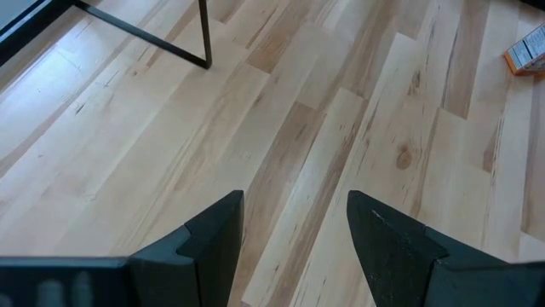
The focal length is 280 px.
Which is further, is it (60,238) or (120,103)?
(120,103)

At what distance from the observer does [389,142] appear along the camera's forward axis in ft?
1.13

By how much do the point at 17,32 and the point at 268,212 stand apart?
1.180 feet

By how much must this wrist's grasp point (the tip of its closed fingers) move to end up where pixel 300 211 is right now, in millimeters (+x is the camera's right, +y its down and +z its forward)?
(18, 40, 190)

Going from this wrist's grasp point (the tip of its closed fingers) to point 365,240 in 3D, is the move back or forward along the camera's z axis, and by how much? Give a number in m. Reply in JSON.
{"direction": "back", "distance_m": 0.021}

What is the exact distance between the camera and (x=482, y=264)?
54mm

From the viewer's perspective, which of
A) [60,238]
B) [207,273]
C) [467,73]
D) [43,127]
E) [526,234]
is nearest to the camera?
[207,273]

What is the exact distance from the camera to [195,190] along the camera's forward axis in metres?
0.29

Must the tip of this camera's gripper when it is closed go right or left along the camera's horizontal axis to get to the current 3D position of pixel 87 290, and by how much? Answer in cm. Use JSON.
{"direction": "left", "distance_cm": 3.5}

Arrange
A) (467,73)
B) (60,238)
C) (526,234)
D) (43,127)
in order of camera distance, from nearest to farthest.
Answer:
(60,238) → (43,127) → (526,234) → (467,73)

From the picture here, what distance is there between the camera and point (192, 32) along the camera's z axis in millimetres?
370

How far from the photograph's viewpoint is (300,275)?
0.28 metres

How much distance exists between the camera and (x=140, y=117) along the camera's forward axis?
0.32 meters

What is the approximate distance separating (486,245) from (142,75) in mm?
451

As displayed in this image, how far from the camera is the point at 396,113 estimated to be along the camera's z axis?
0.36 m

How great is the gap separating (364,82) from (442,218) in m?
0.20

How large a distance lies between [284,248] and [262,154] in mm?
105

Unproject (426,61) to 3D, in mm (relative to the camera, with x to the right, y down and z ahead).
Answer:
(225, -139, 405)

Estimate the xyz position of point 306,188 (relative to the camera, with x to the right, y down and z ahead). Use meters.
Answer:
(0.036, 0.036, 0.310)

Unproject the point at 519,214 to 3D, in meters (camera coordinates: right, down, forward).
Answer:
(0.298, 0.071, 0.332)

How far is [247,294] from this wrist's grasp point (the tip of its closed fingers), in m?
0.19

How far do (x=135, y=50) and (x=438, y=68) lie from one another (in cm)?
42.1

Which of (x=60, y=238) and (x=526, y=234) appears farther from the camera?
(x=526, y=234)

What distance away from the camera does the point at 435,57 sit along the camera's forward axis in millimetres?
412

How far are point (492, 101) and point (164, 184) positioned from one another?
1.495ft

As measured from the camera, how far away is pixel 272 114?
339 millimetres
